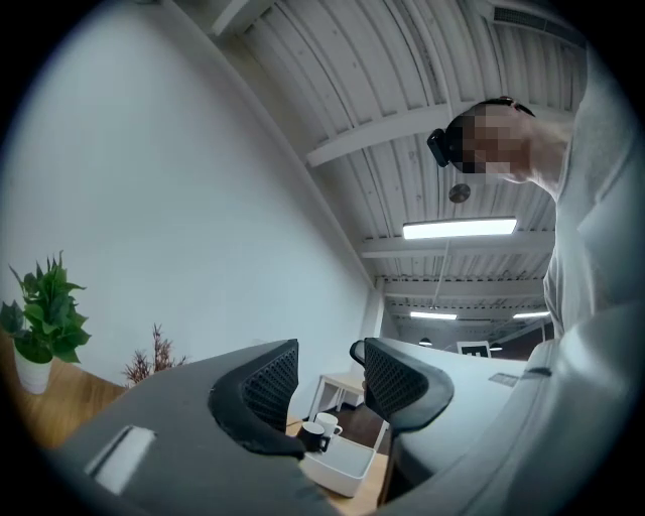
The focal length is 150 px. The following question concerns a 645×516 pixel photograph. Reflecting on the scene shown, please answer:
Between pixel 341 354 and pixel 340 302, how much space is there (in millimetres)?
796

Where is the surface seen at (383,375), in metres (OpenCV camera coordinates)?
(0.038, 0.076, 0.080)

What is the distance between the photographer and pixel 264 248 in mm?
1218

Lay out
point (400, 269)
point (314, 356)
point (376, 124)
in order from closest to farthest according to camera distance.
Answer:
point (376, 124)
point (314, 356)
point (400, 269)

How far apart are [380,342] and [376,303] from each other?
3027mm

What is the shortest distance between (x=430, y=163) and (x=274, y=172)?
1.61 meters

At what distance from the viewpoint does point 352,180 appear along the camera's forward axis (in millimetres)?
1760

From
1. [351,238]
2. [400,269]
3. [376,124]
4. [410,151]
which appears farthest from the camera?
[400,269]

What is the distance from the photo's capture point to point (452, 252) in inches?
68.19

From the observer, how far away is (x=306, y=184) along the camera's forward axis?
1.63m

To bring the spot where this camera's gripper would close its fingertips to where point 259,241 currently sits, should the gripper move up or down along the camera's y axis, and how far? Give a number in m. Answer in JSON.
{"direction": "up", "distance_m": 0.192}

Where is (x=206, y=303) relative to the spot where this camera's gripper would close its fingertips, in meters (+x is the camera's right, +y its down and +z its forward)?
(-0.771, 0.243, 0.712)

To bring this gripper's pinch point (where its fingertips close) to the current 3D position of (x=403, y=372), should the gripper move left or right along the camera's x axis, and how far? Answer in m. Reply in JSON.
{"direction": "right", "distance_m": 0.033}

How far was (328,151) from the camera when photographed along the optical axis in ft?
4.21

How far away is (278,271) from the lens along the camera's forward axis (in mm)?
1317

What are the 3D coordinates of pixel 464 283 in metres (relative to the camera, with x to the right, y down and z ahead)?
(2.964, 0.539, 2.523)

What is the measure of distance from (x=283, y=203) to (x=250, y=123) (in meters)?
0.85

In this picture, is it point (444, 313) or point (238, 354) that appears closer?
point (238, 354)

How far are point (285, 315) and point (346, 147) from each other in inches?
64.81

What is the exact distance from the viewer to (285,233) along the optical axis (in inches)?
55.42

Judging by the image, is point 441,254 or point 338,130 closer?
point 338,130

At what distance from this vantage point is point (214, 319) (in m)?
0.85

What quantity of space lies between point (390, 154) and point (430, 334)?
448.4 cm

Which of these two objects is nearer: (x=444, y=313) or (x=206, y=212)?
(x=206, y=212)

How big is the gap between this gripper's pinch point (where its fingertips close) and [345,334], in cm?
234.0

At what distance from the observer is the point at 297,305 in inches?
57.48

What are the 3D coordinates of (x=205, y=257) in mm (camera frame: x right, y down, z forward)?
(-777, -5, 849)
